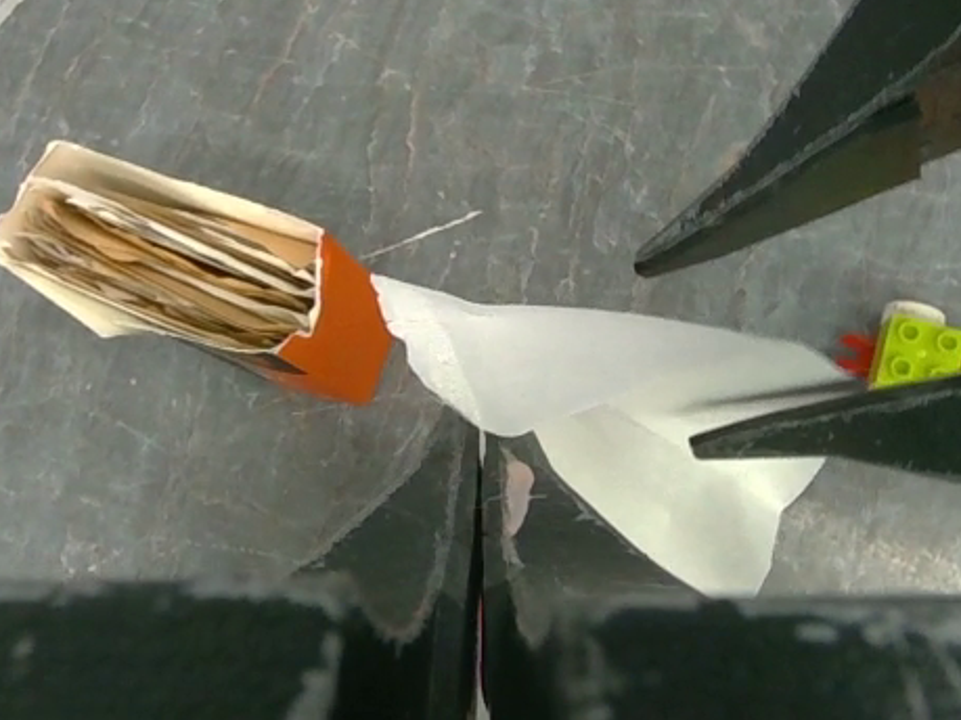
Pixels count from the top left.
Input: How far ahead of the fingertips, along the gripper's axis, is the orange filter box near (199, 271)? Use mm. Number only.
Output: 163
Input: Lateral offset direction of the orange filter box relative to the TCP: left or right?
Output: left
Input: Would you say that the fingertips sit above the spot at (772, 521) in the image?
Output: yes
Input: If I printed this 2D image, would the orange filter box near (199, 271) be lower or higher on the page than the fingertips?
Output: higher
